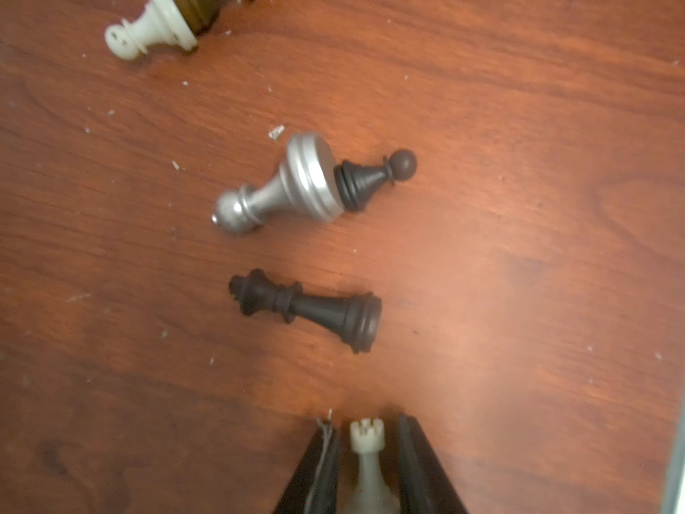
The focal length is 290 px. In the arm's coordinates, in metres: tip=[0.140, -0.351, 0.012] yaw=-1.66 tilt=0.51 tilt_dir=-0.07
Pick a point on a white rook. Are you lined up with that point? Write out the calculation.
White rook: pixel (367, 438)
Spot straight below the gripper: (372, 422)
Error right in the image ≈ -0.001 m
Error up in the image ≈ -0.002 m
Image right, in the arm's axes = (cos(yaw), sin(yaw)) = (cos(-1.66), sin(-1.66)) = (-0.089, -0.996)
Image up, in the arm's axes = (-sin(yaw), cos(yaw)) = (0.996, -0.089)
Move = error right × image right + error up × image up = -0.001 × (-0.089, -0.996) + (-0.002) × (0.996, -0.089) = (-0.002, 0.001) m
Goal = tip + move = (0.140, -0.351) + (-0.002, 0.001) = (0.138, -0.350) m
Length of the move = √((-0.002)² + 0.001²) = 0.002 m
Lined up (within 0.02 m)? 0.002 < 0.02, so yes
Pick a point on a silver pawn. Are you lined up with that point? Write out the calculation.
Silver pawn: pixel (286, 186)
Spot straight below the gripper: (372, 422)
Error right in the image ≈ -0.024 m
Error up in the image ≈ 0.069 m
Image right, in the arm's axes = (cos(yaw), sin(yaw)) = (cos(-1.66), sin(-1.66)) = (-0.089, -0.996)
Image up, in the arm's axes = (-sin(yaw), cos(yaw)) = (0.996, -0.089)
Move = error right × image right + error up × image up = -0.024 × (-0.089, -0.996) + 0.069 × (0.996, -0.089) = (0.071, 0.018) m
Goal = tip + move = (0.140, -0.351) + (0.071, 0.018) = (0.211, -0.333) m
Length of the move = √(0.071² + 0.018²) = 0.073 m
Lined up (within 0.02 m)? 0.073 ≥ 0.02, so no
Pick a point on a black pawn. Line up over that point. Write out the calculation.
Black pawn: pixel (371, 176)
Spot straight below the gripper: (372, 422)
Error right in the image ≈ -0.001 m
Error up in the image ≈ 0.074 m
Image right, in the arm's axes = (cos(yaw), sin(yaw)) = (cos(-1.66), sin(-1.66)) = (-0.089, -0.996)
Image up, in the arm's axes = (-sin(yaw), cos(yaw)) = (0.996, -0.089)
Move = error right × image right + error up × image up = -0.001 × (-0.089, -0.996) + 0.074 × (0.996, -0.089) = (0.074, -0.006) m
Goal = tip + move = (0.140, -0.351) + (0.074, -0.006) = (0.214, -0.357) m
Length of the move = √(0.074² + (-0.006)²) = 0.074 m
Lined up already (within 0.02 m)? 0.074 ≥ 0.02, so no
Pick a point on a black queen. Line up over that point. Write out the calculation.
Black queen: pixel (308, 309)
Spot straight below the gripper: (372, 422)
Error right in the image ≈ -0.019 m
Error up in the image ≈ 0.035 m
Image right, in the arm's axes = (cos(yaw), sin(yaw)) = (cos(-1.66), sin(-1.66)) = (-0.089, -0.996)
Image up, in the arm's axes = (-sin(yaw), cos(yaw)) = (0.996, -0.089)
Move = error right × image right + error up × image up = -0.019 × (-0.089, -0.996) + 0.035 × (0.996, -0.089) = (0.037, 0.016) m
Goal = tip + move = (0.140, -0.351) + (0.037, 0.016) = (0.177, -0.335) m
Length of the move = √(0.037² + 0.016²) = 0.040 m
Lined up already (within 0.02 m)? 0.040 ≥ 0.02, so no
